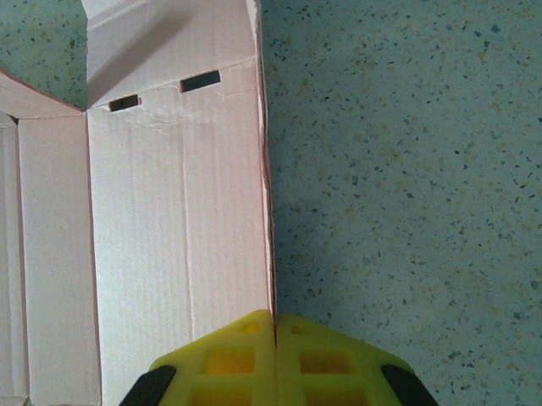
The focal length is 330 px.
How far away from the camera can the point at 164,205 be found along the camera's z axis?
0.14 m

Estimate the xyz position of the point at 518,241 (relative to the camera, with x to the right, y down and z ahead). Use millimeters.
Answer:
(122, 17, 162)

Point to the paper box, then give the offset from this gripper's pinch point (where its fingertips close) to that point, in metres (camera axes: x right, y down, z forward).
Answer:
(169, 211), offset (-0.046, -0.032, 0.050)

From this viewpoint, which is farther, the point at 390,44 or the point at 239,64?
the point at 390,44

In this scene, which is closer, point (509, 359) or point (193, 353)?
point (193, 353)

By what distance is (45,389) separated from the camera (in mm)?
158

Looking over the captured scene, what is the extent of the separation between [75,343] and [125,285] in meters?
0.04

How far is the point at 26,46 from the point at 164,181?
0.12 metres

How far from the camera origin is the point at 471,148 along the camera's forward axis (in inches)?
6.51

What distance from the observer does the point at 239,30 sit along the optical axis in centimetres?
13.4

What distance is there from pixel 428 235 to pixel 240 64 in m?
0.12

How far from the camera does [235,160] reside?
0.440 ft

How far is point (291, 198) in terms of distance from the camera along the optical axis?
0.17m

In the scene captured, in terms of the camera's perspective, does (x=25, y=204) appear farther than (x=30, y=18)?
No

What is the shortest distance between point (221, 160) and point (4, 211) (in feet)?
0.37

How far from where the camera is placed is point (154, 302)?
0.480ft

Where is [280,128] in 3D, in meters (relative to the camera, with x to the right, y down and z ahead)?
(0.004, -0.040, 0.171)

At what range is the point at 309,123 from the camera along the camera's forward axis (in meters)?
0.17
